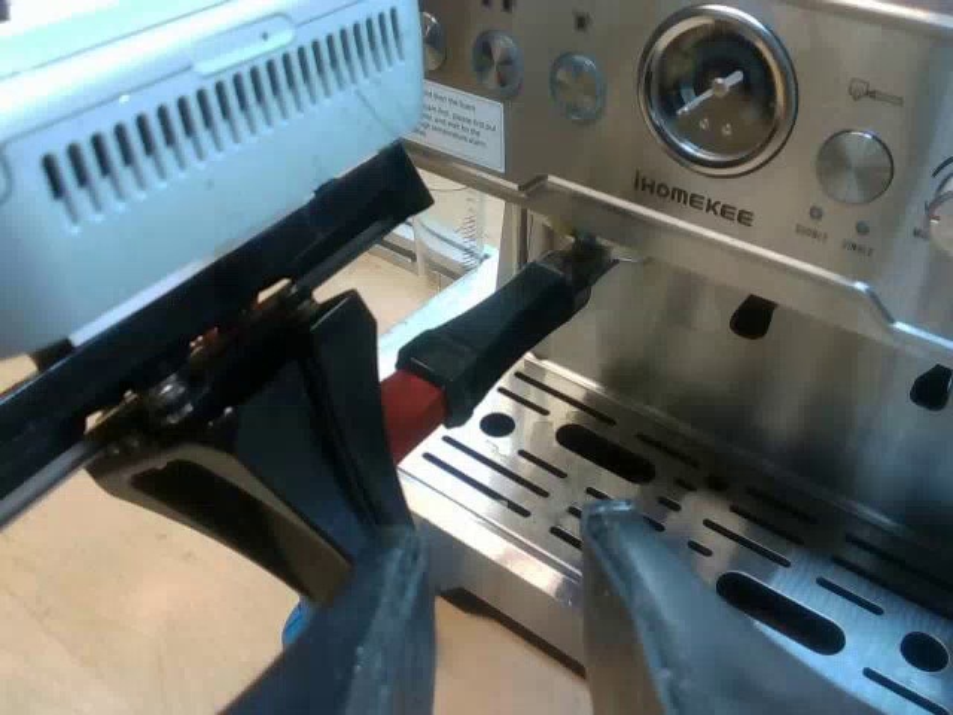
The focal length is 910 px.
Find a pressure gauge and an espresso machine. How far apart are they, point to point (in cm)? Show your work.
Pressure gauge: at (716, 73), depth ≈ 24.0 cm
Espresso machine: at (749, 380), depth ≈ 43.2 cm
Difference in the image plane ≈ 10.4 cm
Depth difference = 43.2 - 24.0 = 19.2 cm
Distance = √(difference in the image plane² + depth difference²) = √(10.4² + 19.2²) = 21.8 cm
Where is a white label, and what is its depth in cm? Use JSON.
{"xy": [462, 125], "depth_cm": 31.1}
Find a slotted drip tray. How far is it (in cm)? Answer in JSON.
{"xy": [855, 599], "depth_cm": 39.5}
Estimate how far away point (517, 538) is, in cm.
42.0
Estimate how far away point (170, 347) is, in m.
0.175
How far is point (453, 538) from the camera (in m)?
0.424
